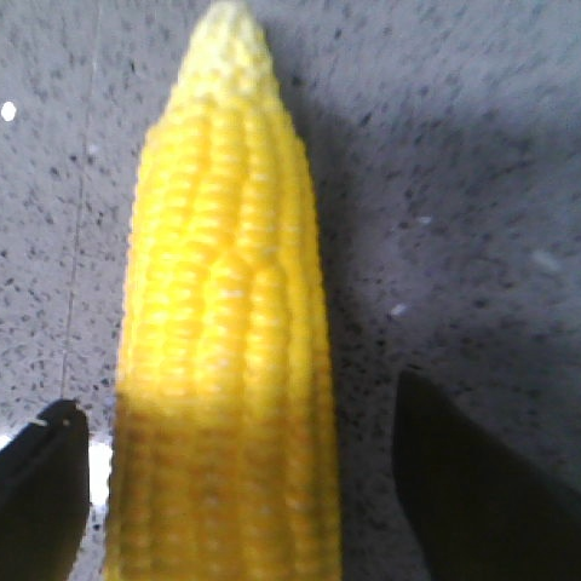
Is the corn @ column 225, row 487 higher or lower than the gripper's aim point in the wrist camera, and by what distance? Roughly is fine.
I'd say 3 mm down.
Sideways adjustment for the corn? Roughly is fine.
Roughly 4 mm left for the corn.
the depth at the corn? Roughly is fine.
That's 108 mm.
